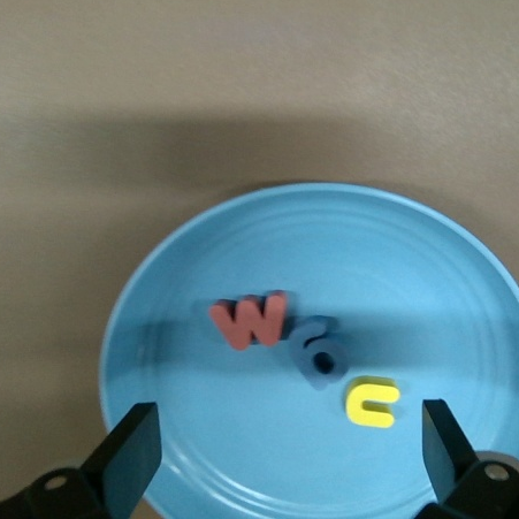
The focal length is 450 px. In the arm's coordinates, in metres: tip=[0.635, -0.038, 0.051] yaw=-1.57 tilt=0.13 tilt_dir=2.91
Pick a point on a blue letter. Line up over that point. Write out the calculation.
Blue letter: at (321, 358)
Going straight down, the gripper lands at: (299, 351)
Offset right in the picture ≈ 0.010 m
Offset up in the picture ≈ -0.005 m
Picture right, in the arm's axes = (cos(yaw), sin(yaw)) = (cos(-1.57), sin(-1.57)) = (0.001, -1.000)
Picture up, in the arm's axes = (-sin(yaw), cos(yaw)) = (1.000, 0.001)
Move = offset right · picture right + offset up · picture up = 0.010 · (0.001, -1.000) + (-0.005) · (1.000, 0.001) = (-0.005, -0.010) m
Goal = tip + move = (0.635, -0.038) + (-0.005, -0.010) = (0.630, -0.048) m
Distance to move = √((-0.005)² + (-0.010)²) = 0.011 m
Already lined up (within 0.02 m)? 0.011 < 0.02, so yes
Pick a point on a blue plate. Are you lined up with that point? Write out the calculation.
Blue plate: at (435, 289)
Going straight down, the gripper lands at: (299, 351)
Offset right in the picture ≈ 0.063 m
Offset up in the picture ≈ 0.028 m
Picture right, in the arm's axes = (cos(yaw), sin(yaw)) = (cos(-1.57), sin(-1.57)) = (0.001, -1.000)
Picture up, in the arm's axes = (-sin(yaw), cos(yaw)) = (1.000, 0.001)
Move = offset right · picture right + offset up · picture up = 0.063 · (0.001, -1.000) + 0.028 · (1.000, 0.001) = (0.028, -0.063) m
Goal = tip + move = (0.635, -0.038) + (0.028, -0.063) = (0.663, -0.101) m
Distance to move = √(0.028² + (-0.063)²) = 0.069 m
Lined up (within 0.02 m)? 0.069 ≥ 0.02, so no
